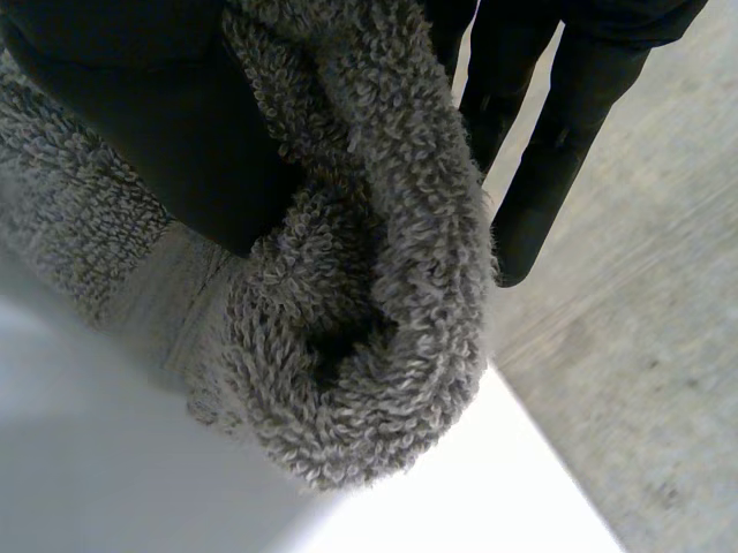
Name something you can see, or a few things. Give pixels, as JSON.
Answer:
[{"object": "towel", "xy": [370, 346]}]

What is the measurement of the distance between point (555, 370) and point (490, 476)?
0.291 m

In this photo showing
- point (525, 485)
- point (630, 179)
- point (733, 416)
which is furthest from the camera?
point (630, 179)

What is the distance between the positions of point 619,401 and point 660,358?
0.066 metres

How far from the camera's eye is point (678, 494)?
473mm

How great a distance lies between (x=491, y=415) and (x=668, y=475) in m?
0.229

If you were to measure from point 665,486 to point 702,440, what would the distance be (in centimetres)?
6.2

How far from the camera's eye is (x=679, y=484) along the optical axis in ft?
1.555

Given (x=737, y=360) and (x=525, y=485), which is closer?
(x=525, y=485)

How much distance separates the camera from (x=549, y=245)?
59.9cm

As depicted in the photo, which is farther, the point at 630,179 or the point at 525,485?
the point at 630,179

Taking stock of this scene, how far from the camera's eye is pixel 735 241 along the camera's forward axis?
0.497 metres

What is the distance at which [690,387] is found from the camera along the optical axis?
48.8cm

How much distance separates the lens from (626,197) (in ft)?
1.848

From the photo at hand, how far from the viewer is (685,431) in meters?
0.482

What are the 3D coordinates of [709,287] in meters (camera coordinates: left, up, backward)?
(-0.383, -0.016, -0.499)

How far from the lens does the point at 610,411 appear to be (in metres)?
0.521

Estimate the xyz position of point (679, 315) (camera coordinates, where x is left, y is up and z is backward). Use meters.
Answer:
(-0.355, -0.048, -0.508)
